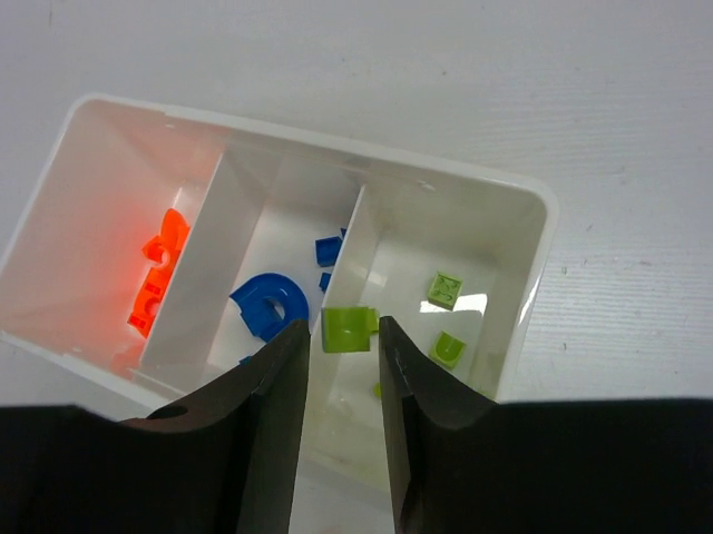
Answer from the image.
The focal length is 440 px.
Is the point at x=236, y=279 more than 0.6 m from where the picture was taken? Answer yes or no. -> No
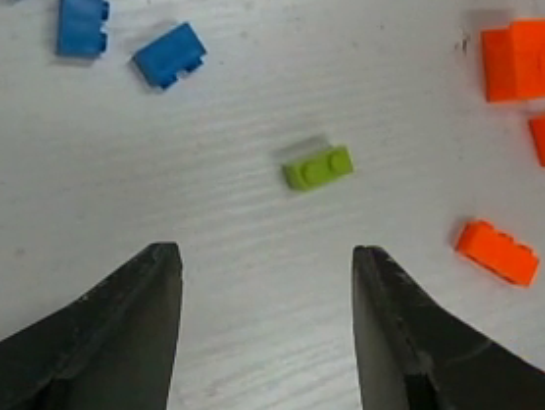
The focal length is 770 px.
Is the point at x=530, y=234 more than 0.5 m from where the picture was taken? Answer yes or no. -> No
